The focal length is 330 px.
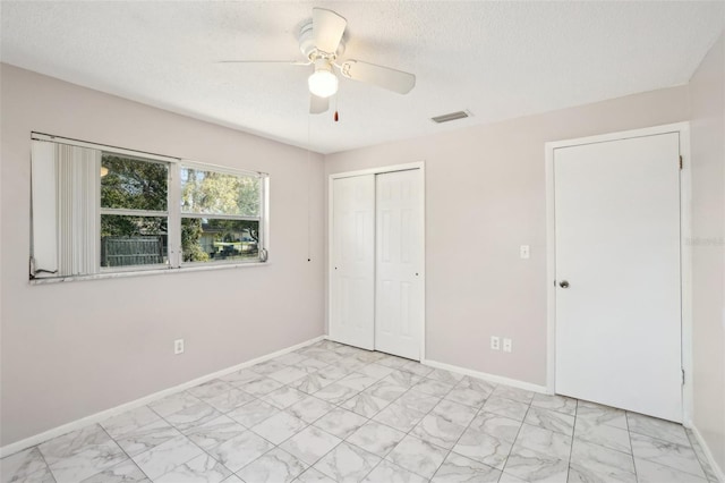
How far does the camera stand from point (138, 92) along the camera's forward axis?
7.93 ft

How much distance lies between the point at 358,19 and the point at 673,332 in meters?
2.88

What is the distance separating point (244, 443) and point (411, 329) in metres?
1.99

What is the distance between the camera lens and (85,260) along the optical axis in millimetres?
2350

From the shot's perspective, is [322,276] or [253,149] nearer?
[253,149]

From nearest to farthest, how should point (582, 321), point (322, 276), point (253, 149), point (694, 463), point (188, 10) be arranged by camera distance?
point (188, 10)
point (694, 463)
point (582, 321)
point (253, 149)
point (322, 276)

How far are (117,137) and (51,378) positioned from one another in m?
1.73

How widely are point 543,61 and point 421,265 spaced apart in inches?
80.6

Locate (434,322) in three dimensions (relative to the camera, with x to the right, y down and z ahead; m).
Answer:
(0.74, 0.83, 3.40)

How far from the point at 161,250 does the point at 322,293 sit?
2.00 metres

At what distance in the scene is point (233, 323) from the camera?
10.8 ft

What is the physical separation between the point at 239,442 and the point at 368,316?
6.65ft

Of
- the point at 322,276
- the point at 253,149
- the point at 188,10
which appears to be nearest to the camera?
the point at 188,10

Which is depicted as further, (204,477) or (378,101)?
(378,101)

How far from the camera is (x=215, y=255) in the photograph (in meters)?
3.23

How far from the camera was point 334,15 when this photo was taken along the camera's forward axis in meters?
1.34

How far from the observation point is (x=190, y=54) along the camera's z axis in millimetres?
1937

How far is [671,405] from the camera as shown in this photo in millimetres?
2338

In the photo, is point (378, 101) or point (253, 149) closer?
point (378, 101)

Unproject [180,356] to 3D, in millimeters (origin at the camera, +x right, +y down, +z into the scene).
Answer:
(-1581, 1000, 2877)

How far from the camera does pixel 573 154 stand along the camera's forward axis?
267cm

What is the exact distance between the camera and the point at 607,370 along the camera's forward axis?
2553 millimetres

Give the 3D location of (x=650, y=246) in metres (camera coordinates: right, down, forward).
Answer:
(2.07, 0.04, 2.38)
